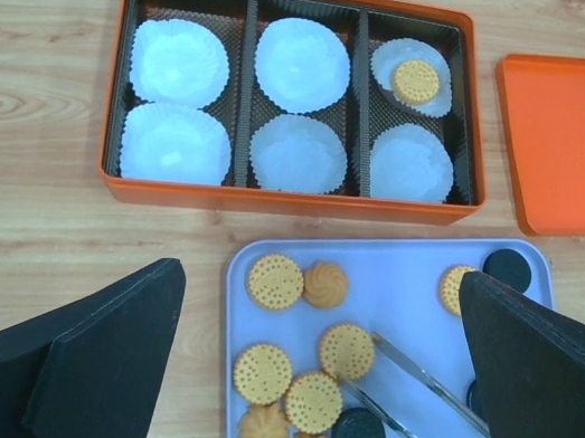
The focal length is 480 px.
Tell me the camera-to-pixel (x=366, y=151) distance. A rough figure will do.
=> Approx. 41 cm.
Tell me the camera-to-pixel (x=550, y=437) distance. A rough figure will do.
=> Approx. 9 cm.
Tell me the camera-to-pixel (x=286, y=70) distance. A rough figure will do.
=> Approx. 45 cm.
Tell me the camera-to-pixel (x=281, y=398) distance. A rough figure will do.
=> Approx. 39 cm.
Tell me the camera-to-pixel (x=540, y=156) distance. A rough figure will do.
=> Approx. 50 cm.
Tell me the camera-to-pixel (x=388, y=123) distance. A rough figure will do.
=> Approx. 45 cm.
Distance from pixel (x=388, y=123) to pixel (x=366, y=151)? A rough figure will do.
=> Approx. 6 cm.
